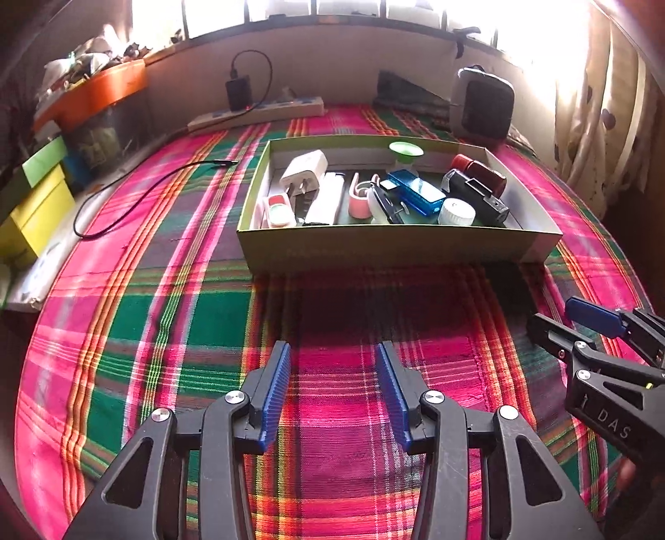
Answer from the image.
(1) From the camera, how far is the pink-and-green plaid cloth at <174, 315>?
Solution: 14 centimetres
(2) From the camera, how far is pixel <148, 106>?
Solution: 38 centimetres
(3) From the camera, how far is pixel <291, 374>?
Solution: 12 centimetres
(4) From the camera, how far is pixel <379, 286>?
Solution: 16 centimetres
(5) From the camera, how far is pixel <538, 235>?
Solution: 14 centimetres
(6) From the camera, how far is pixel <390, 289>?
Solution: 15 centimetres
